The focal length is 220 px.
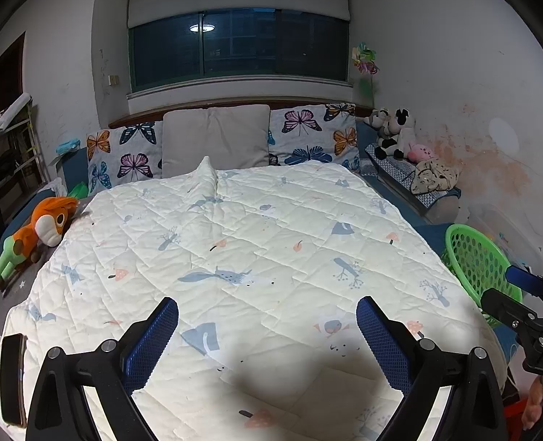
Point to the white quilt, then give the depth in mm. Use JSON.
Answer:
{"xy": [251, 251], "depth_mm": 332}

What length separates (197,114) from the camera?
1057 millimetres

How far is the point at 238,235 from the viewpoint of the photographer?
1.192 ft

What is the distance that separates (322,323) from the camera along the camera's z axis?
23.4 cm

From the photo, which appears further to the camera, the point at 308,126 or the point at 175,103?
the point at 175,103

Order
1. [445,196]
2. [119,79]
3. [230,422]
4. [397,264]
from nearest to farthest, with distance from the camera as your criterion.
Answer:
[230,422]
[397,264]
[445,196]
[119,79]

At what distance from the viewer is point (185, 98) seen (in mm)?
1592

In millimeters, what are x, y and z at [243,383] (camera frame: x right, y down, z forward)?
(-27, 159, 175)

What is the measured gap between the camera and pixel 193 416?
139 millimetres

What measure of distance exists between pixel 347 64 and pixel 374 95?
59.0cm

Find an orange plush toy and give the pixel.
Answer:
(45, 228)

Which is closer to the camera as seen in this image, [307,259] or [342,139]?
[307,259]

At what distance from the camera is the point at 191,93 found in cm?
158.2

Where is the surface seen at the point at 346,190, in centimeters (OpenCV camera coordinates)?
(17.6, -7.3, 50.5)

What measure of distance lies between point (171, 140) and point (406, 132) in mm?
1344

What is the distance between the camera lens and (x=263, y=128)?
3.640 ft

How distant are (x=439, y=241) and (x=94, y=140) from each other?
1836 mm

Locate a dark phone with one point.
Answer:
(12, 378)

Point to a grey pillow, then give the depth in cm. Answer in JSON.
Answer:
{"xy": [215, 138], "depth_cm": 106.5}

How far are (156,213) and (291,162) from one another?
2.878 ft

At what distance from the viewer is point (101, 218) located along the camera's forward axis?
1.337ft
